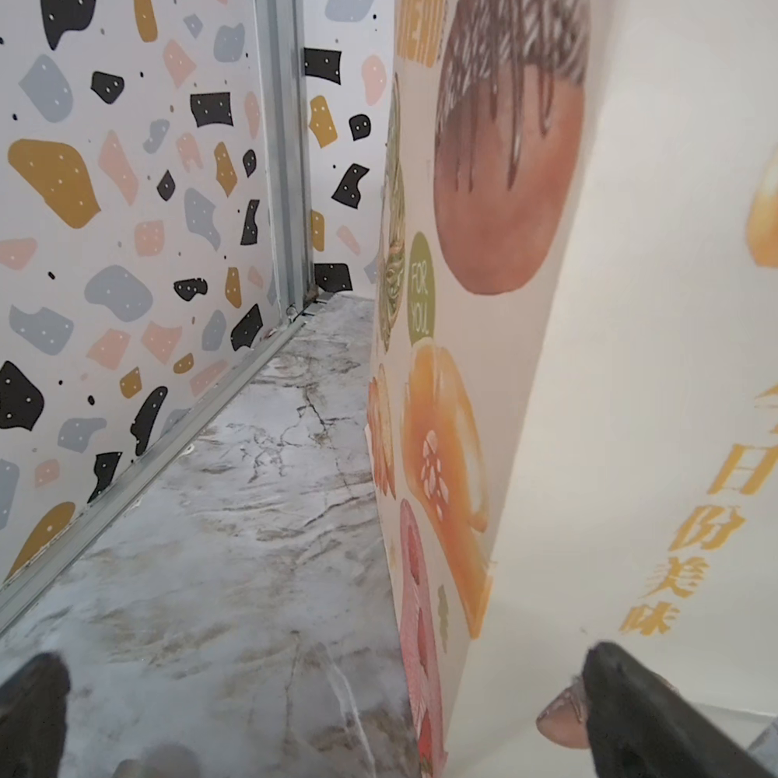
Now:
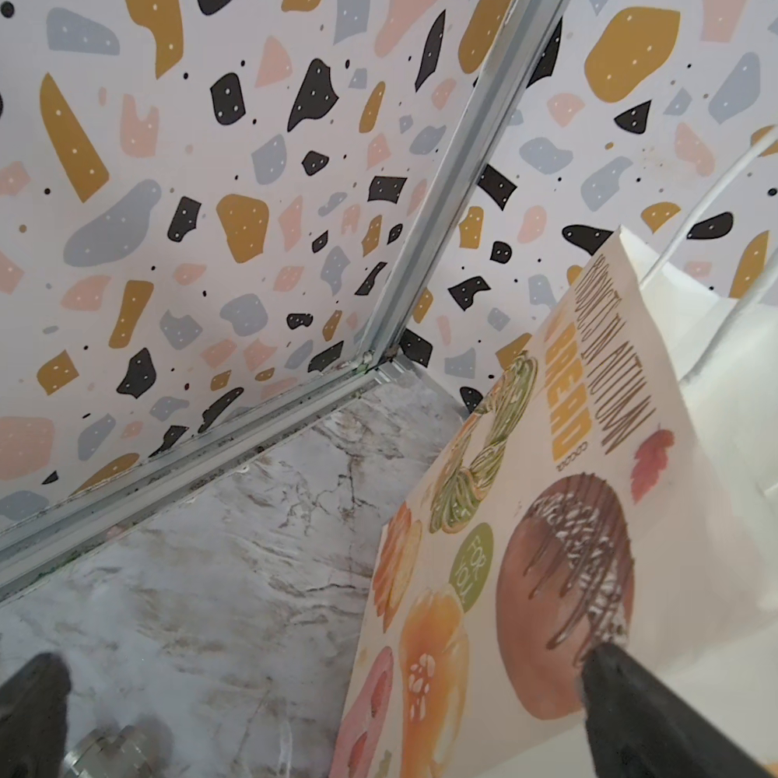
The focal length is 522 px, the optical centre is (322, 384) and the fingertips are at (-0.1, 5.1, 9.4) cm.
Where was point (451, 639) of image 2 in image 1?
[434, 378]
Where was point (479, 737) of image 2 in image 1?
[496, 401]
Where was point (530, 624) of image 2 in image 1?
[483, 208]
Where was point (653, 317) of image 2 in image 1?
out of view
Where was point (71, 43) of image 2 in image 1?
out of view
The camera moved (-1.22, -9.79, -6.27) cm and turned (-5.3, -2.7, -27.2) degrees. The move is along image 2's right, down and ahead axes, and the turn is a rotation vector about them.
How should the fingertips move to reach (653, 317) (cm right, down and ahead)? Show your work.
Same point in image 1: out of view, so can't triangulate
Depth by eye ≈ 18.2 cm
Right of the camera = (x - centre x) * depth / focal length = (653 - 322) * 18.2 / 522 = 11.5 cm
Down from the camera = (y - centre y) * depth / focal length = (317 - 384) * 18.2 / 522 = -2.3 cm
Offset = (right, down, depth) - fingertips = (11.5, -2.3, 18.2) - (-0.1, 5.1, 9.4) = (11.6, -7.4, 8.8) cm
Between the fingers? no
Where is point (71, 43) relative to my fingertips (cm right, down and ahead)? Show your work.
Same point in image 1: out of view, so can't triangulate
Depth by eye ≈ 23.0 cm
Right of the camera ≈ -11.1 cm
Down from the camera ≈ -14.1 cm
Offset = (right, down, depth) - fingertips = (-11.1, -14.1, 23.0) - (-0.1, 5.1, 9.4) = (-11.0, -19.2, 13.6) cm
Between the fingers? no
